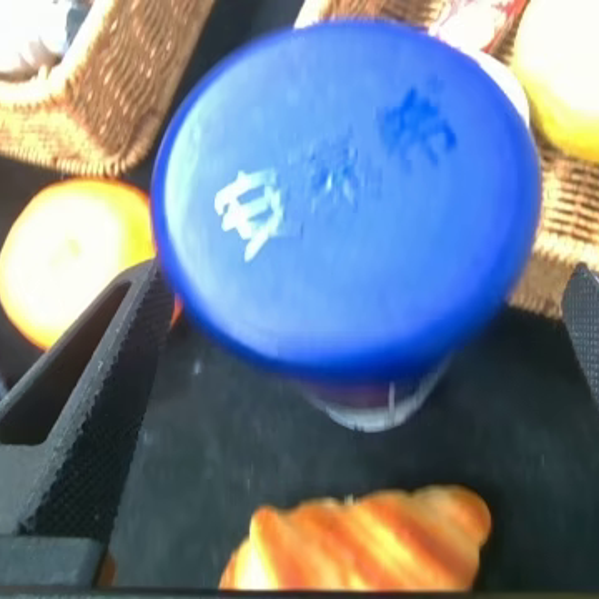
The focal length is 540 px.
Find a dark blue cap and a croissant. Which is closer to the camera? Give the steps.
Dark blue cap: pixel (348, 190), depth ≈ 8.8 cm
Croissant: pixel (365, 541), depth ≈ 18.8 cm
Depths: 8.8 < 18.8
Closer: dark blue cap
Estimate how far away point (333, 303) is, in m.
0.08
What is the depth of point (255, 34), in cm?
28.1
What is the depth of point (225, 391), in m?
0.24
